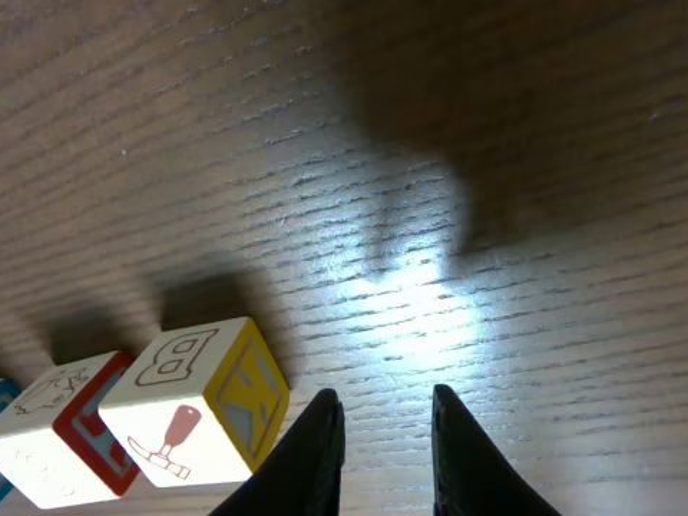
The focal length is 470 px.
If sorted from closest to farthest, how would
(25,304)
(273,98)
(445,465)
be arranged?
1. (445,465)
2. (273,98)
3. (25,304)

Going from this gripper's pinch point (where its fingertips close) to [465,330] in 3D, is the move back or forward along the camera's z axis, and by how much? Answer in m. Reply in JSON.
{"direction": "forward", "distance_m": 0.021}

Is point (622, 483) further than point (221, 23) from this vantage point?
Yes

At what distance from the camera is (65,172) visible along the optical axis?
0.117 metres

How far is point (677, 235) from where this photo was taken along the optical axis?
0.093m

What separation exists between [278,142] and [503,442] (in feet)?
0.339

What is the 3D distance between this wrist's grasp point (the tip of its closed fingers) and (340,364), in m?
0.036

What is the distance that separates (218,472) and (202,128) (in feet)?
0.266

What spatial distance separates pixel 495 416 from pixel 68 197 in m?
0.126

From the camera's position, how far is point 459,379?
0.123 metres

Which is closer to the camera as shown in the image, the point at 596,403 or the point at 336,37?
the point at 336,37

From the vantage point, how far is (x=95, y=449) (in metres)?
0.127

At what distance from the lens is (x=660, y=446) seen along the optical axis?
0.396 ft

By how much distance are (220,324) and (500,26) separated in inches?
3.84

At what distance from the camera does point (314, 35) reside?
0.089 metres

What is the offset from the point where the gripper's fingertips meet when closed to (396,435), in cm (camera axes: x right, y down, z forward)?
(0.9, 1.9, 4.4)

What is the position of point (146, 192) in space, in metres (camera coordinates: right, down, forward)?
(-0.047, -0.016, 0.115)

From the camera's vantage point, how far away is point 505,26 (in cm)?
8.2

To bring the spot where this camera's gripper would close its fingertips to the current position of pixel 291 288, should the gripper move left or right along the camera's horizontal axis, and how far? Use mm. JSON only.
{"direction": "left", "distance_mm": 20}

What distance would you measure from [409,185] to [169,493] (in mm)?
152

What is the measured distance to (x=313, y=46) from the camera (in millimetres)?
91

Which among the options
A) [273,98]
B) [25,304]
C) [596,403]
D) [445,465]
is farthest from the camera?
[25,304]

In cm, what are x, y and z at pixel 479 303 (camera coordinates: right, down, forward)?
(3.3, 1.1, 11.1)

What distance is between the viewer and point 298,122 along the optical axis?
0.099 meters

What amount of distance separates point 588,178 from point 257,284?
81mm

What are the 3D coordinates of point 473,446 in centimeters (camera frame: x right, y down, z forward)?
(1.9, 2.8, 6.7)
